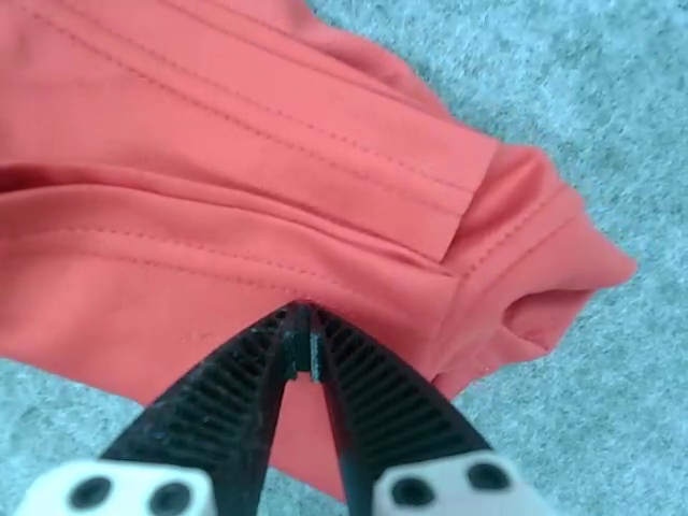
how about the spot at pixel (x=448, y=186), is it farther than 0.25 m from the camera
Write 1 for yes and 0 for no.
0

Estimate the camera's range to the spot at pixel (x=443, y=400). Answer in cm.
That's 9.5 cm.

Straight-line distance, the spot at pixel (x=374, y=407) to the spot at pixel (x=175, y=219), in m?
About 0.077 m.

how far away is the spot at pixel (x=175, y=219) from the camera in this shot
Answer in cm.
About 13.6 cm from the camera.

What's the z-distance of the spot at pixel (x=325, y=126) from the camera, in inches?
The camera is 5.2 in from the spot at pixel (x=325, y=126).

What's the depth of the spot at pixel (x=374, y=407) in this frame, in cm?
The spot at pixel (x=374, y=407) sits about 9.3 cm away.

